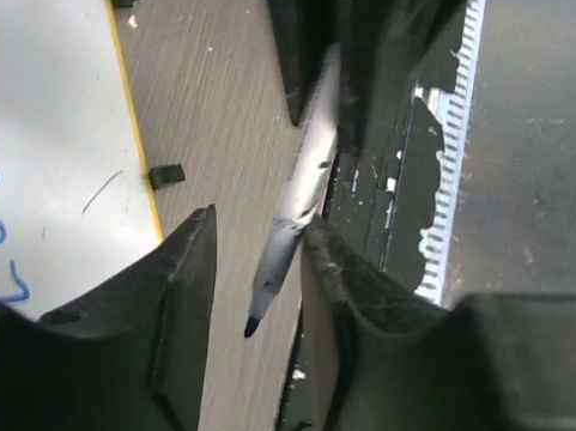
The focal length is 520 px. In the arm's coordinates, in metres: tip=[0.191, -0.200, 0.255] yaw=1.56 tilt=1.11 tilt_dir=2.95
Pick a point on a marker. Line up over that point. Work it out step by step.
Marker: at (303, 187)
Spot straight below the gripper: (254, 222)
Offset right in the image: about 0.003 m
Offset up in the image: about 0.006 m
Image right, in the arm's axes = (cos(yaw), sin(yaw)) = (cos(1.56), sin(1.56)) = (0.011, 1.000)
Image up, in the arm's axes = (-sin(yaw), cos(yaw)) = (-1.000, 0.011)
Move = offset right * image right + offset up * image up = 0.003 * (0.011, 1.000) + 0.006 * (-1.000, 0.011) = (-0.006, 0.003) m
Target = tip + move = (0.191, -0.200) + (-0.006, 0.003) = (0.185, -0.197) m
Distance to move = sqrt((-0.006)^2 + 0.003^2) = 0.007 m
Already lined up (within 0.02 m)? 0.007 < 0.02, so yes
